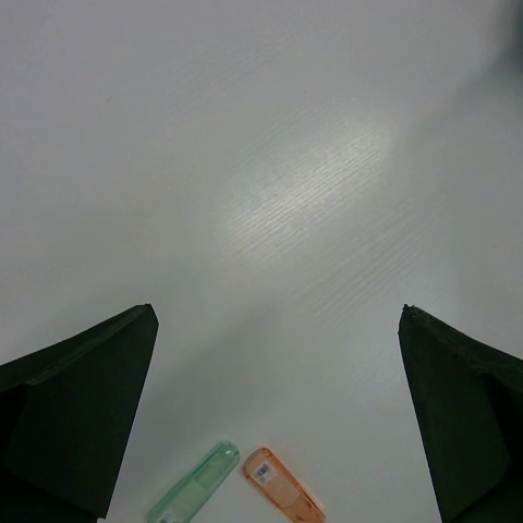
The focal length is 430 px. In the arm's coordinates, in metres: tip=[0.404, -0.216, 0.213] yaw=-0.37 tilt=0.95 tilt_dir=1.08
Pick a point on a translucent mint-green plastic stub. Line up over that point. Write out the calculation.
Translucent mint-green plastic stub: at (187, 496)
Where the gripper would land: (240, 302)
Gap right in the picture: about -0.041 m
Gap up in the picture: about -0.149 m
Picture right, in the arm's axes = (cos(yaw), sin(yaw)) = (cos(-0.37), sin(-0.37)) = (0.932, -0.362)
Picture up, in the arm's axes = (-sin(yaw), cos(yaw)) = (0.362, 0.932)
Move = gap right * picture right + gap up * picture up = -0.041 * (0.932, -0.362) + (-0.149) * (0.362, 0.932) = (-0.092, -0.124) m
Target = tip + move = (0.404, -0.216) + (-0.092, -0.124) = (0.312, -0.340) m
Length of the move = sqrt((-0.092)^2 + (-0.124)^2) = 0.154 m
Lined up to begin with (within 0.02 m)? 0.154 >= 0.02, so no
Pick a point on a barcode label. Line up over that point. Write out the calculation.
Barcode label: at (265, 473)
Where the gripper would land: (240, 302)
Gap right in the picture: about 0.019 m
Gap up in the picture: about -0.135 m
Picture right, in the arm's axes = (cos(yaw), sin(yaw)) = (cos(-0.37), sin(-0.37)) = (0.932, -0.362)
Picture up, in the arm's axes = (-sin(yaw), cos(yaw)) = (0.362, 0.932)
Move = gap right * picture right + gap up * picture up = 0.019 * (0.932, -0.362) + (-0.135) * (0.362, 0.932) = (-0.031, -0.133) m
Target = tip + move = (0.404, -0.216) + (-0.031, -0.133) = (0.373, -0.349) m
Length of the move = sqrt((-0.031)^2 + (-0.133)^2) = 0.137 m
Lined up to begin with (within 0.02 m)? 0.137 >= 0.02, so no
